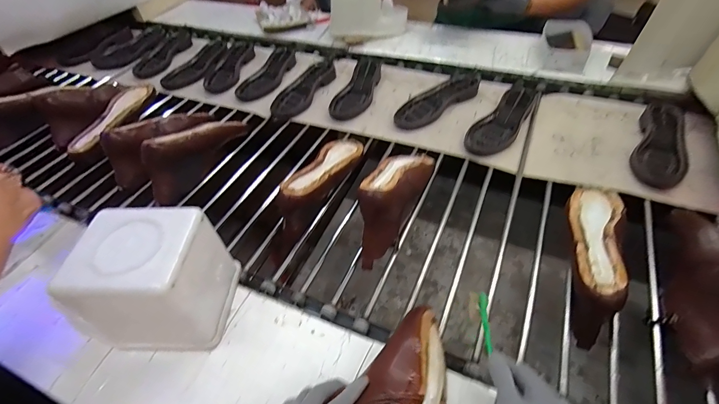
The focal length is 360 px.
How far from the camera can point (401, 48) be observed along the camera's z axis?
3.732 feet

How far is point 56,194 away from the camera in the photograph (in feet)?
2.773

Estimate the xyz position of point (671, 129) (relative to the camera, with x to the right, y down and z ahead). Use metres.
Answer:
(0.699, -0.163, 0.797)

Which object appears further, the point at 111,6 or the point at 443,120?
the point at 111,6

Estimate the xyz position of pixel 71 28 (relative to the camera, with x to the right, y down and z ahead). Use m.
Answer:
(-1.020, -0.615, 1.258)

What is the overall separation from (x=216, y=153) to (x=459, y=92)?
63.6 cm

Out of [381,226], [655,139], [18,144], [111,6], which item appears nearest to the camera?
[381,226]

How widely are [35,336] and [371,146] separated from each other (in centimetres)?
70.7

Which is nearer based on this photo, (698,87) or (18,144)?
(698,87)

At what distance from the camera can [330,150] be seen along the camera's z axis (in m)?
0.761

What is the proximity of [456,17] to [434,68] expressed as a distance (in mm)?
261

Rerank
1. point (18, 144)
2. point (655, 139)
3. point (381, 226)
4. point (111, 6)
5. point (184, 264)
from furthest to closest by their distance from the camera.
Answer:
point (111, 6)
point (18, 144)
point (655, 139)
point (381, 226)
point (184, 264)

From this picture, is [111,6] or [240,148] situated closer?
[240,148]

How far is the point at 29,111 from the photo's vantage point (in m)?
0.928

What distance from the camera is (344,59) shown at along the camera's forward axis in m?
1.160

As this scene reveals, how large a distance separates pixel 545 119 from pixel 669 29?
31.1cm

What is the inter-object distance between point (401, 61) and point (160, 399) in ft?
3.408

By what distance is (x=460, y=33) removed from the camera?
1190 millimetres

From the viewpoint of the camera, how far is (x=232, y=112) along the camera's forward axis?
100.9 cm

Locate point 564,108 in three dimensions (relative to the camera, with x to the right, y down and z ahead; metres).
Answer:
(0.524, -0.238, 0.907)

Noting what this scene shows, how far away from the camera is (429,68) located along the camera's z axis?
1106 mm

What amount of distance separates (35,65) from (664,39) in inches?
71.59

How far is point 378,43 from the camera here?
1.158 metres
